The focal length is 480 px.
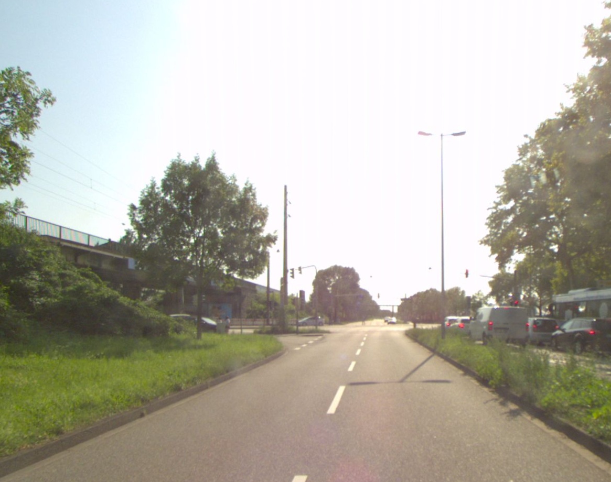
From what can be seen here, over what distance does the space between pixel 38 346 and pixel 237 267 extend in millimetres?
8336

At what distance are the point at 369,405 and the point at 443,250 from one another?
15.3 m

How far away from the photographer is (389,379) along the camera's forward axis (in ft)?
38.9

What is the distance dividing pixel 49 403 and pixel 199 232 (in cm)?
1732

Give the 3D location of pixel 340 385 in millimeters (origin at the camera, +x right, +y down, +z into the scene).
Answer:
(839, 3408, 10838)

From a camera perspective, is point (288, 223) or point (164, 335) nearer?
point (164, 335)

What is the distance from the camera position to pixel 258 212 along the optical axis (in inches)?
897

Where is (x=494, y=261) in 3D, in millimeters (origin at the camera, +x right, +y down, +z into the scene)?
(15566, 1605, 37965)

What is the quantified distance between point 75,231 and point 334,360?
2574cm

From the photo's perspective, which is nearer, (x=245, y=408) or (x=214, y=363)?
(x=245, y=408)

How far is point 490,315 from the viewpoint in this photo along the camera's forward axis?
2006 centimetres

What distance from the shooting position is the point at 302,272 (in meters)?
48.2

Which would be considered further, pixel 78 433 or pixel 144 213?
pixel 144 213

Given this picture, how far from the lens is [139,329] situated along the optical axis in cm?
2067

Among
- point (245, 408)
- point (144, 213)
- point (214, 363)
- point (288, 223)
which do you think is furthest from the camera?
point (288, 223)

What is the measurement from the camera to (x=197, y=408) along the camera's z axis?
8743 millimetres

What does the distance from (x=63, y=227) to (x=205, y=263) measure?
14224 mm

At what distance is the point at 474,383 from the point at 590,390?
11.1 ft

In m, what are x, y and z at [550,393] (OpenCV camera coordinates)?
(3.87, 2.37, 6.88)

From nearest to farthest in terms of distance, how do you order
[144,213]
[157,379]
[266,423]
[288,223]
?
1. [266,423]
2. [157,379]
3. [144,213]
4. [288,223]

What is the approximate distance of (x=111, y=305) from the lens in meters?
21.5

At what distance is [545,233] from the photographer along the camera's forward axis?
32.8m

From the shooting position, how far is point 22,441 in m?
5.61
